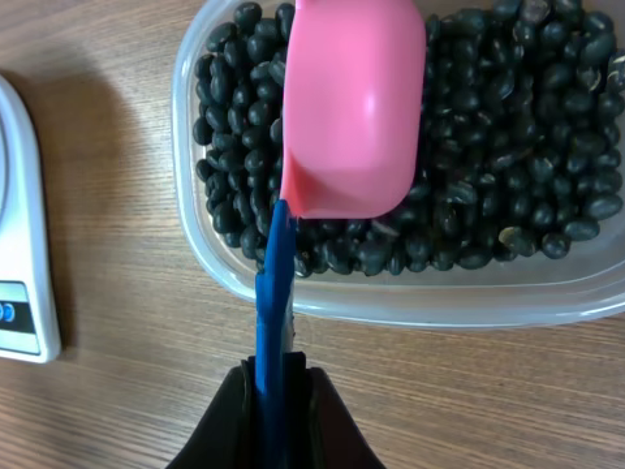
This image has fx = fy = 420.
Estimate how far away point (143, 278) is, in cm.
27.0
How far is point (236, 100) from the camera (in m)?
0.145
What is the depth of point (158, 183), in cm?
25.8
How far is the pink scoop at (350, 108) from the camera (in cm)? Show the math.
True span ≈ 4.0 cm
Opposite edges: (285, 106), (420, 111)
Span in the image = sqrt((420 - 285)^2 + (111 - 106)^2) = 135 px
Distance from the camera = focal length * true span / span in the image = 420 * 4.0 / 135 = 12.4 cm
